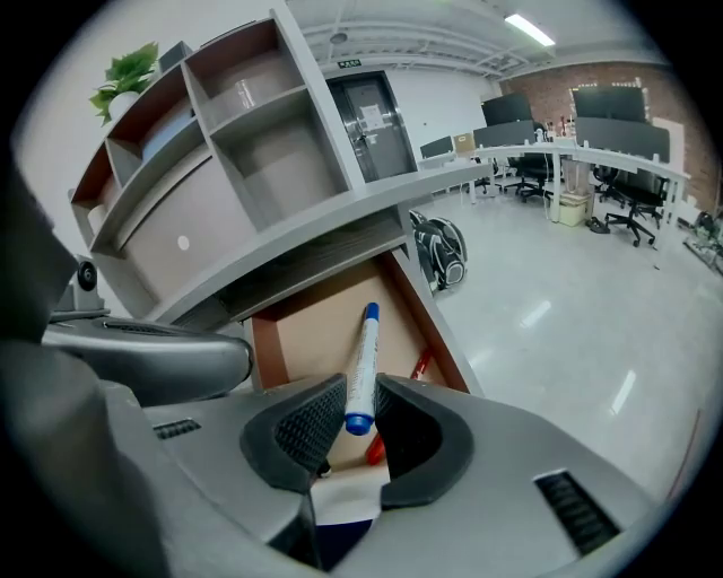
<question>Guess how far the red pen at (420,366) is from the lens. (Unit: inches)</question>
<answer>6.8 inches</answer>
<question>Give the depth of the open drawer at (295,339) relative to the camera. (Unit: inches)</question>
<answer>8.1 inches</answer>
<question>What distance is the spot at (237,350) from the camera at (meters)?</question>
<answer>0.068 meters</answer>
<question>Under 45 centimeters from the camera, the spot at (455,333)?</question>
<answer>no</answer>
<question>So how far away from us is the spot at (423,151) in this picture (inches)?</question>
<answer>91.5 inches</answer>
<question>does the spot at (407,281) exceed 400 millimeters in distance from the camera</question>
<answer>no</answer>
